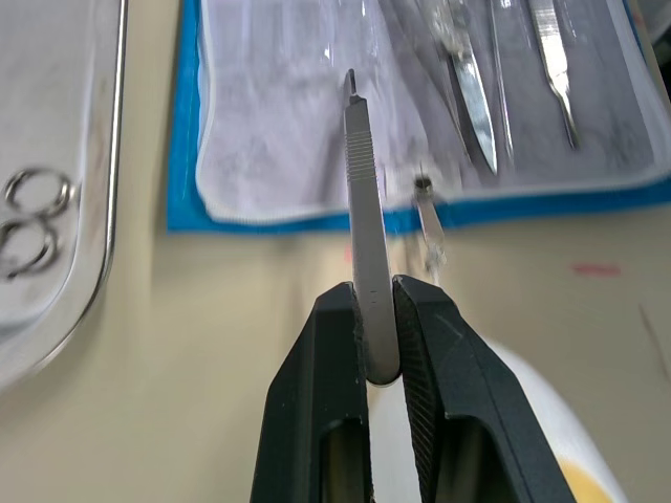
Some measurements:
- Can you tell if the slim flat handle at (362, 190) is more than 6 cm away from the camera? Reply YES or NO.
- YES
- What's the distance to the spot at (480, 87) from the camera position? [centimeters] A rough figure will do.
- Around 16 cm
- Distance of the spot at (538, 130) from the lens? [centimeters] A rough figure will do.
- Around 16 cm
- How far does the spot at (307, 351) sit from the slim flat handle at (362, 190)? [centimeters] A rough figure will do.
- Around 5 cm
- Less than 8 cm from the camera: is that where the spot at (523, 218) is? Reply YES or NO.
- NO
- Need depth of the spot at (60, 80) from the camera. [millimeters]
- Around 195 mm
